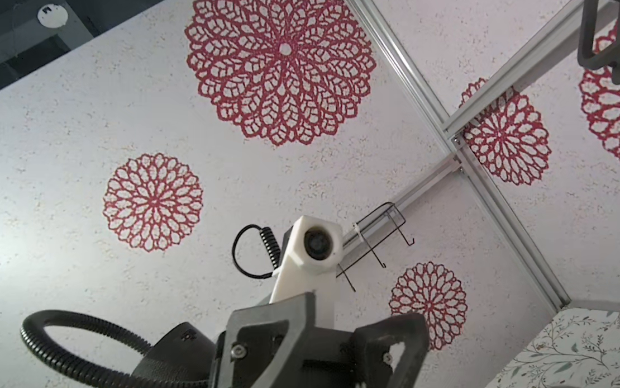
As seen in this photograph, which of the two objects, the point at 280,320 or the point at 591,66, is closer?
the point at 280,320

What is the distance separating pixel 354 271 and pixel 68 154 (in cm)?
55.2

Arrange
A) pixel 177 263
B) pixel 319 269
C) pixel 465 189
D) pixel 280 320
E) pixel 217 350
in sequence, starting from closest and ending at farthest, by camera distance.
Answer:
pixel 280 320 → pixel 217 350 → pixel 319 269 → pixel 177 263 → pixel 465 189

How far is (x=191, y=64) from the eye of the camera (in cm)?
79.6

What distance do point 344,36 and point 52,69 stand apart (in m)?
0.547

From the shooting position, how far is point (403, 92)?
0.816 metres

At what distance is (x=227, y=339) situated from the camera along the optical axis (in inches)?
7.63

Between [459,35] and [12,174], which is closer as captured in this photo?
[459,35]

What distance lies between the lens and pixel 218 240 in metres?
0.733

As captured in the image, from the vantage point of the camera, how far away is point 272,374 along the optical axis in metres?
0.156

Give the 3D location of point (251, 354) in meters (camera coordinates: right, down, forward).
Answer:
(-0.027, 0.074, 0.183)

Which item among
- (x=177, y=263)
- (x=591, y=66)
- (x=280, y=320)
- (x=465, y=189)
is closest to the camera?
(x=280, y=320)

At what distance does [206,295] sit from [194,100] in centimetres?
34.9

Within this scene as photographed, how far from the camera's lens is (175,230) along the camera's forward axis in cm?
73.2

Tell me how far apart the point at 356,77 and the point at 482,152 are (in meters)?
0.304

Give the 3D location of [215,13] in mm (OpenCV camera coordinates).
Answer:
(-177, -332, 820)

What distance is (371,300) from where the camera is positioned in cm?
72.8

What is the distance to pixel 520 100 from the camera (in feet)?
1.954

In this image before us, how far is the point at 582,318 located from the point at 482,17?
1.712ft

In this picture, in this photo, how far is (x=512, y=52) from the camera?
0.564 meters

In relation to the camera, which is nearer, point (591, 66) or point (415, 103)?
point (591, 66)

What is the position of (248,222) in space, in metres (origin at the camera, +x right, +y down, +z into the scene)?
(-0.112, 0.054, 0.742)

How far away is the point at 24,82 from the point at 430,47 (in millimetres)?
736
